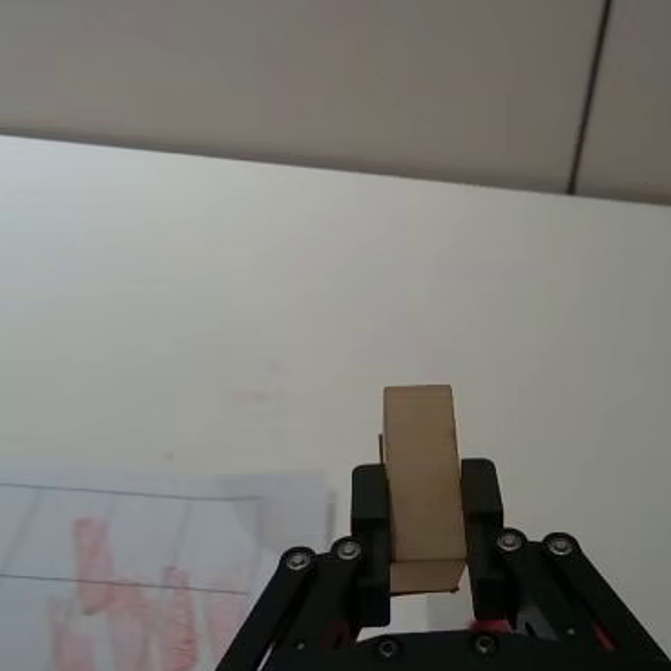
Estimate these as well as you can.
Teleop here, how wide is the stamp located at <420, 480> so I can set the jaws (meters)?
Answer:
0.016 m, roughly.
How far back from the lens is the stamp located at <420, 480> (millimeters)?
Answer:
163 mm.
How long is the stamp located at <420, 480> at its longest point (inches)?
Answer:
It's about 1.8 in long.
